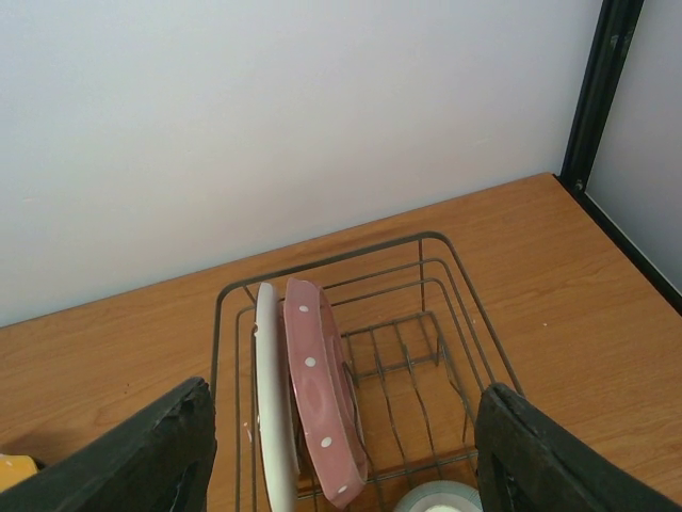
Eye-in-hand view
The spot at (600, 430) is 0 centimeters above the work surface.
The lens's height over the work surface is 44 centimeters.
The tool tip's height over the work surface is 35 centimeters.
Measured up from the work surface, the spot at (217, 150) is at 18 centimeters.
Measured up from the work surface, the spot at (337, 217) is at 2 centimeters.
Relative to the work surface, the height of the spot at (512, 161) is 3 centimeters.
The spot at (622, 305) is 0 centimeters above the work surface.
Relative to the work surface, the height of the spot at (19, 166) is 23 centimeters.
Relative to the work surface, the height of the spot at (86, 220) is 14 centimeters.
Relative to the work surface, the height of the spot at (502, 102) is 13 centimeters.
